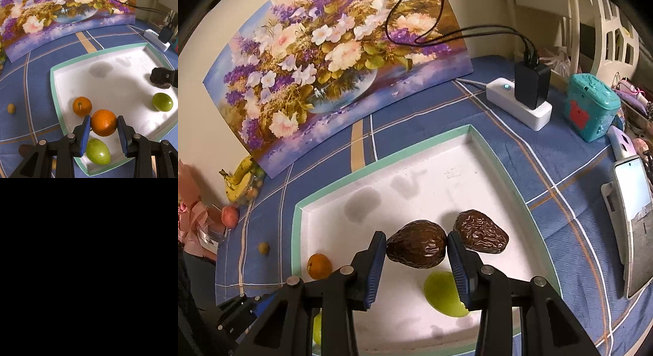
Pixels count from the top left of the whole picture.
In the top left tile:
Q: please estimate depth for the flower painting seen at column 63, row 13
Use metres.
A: It's roughly 0.254 m from the lens.
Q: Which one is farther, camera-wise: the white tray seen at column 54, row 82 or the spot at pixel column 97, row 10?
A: It would be the spot at pixel column 97, row 10.
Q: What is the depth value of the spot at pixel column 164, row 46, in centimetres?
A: Depth: 25.3 cm.
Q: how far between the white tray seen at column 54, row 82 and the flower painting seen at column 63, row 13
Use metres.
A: About 0.256 m, straight-line.
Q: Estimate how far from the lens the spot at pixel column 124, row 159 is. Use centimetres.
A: Approximately 12.6 cm.
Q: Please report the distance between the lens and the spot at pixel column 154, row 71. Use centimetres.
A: Approximately 13.1 cm.
